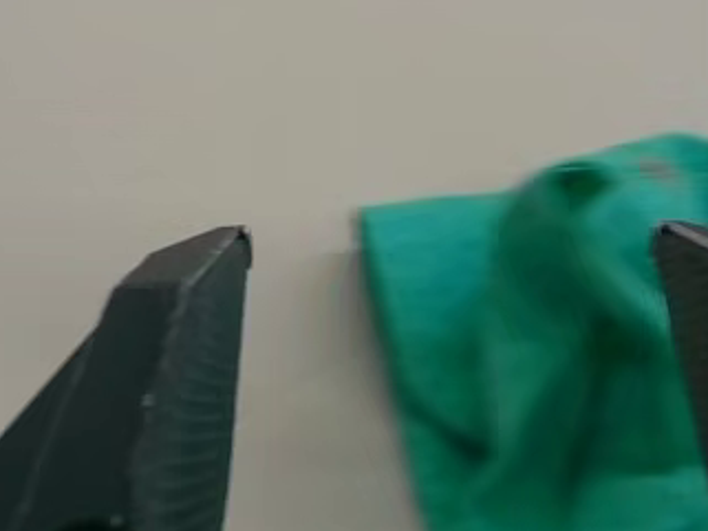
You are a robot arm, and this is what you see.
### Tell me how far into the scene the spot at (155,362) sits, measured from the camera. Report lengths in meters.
0.067 m

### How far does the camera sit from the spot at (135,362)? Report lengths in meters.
0.067 m

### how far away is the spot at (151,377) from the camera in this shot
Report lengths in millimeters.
66 mm

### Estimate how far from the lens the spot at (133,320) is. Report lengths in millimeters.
72 mm

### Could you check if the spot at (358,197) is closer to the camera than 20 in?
yes

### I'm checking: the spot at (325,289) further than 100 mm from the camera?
yes

